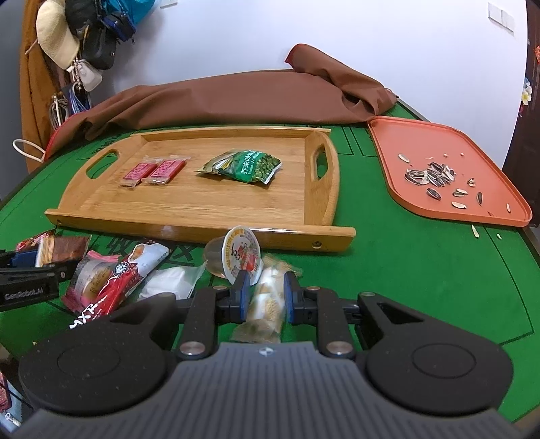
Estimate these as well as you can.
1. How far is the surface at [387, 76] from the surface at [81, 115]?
1079 millimeters.
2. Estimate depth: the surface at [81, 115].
482 millimeters.
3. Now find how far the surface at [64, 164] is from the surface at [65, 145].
103 millimeters.
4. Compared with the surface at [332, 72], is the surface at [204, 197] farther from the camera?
No.
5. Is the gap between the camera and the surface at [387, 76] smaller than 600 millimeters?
No.
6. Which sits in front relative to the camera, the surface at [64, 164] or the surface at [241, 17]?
The surface at [64, 164].
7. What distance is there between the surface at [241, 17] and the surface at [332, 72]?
529 millimeters.
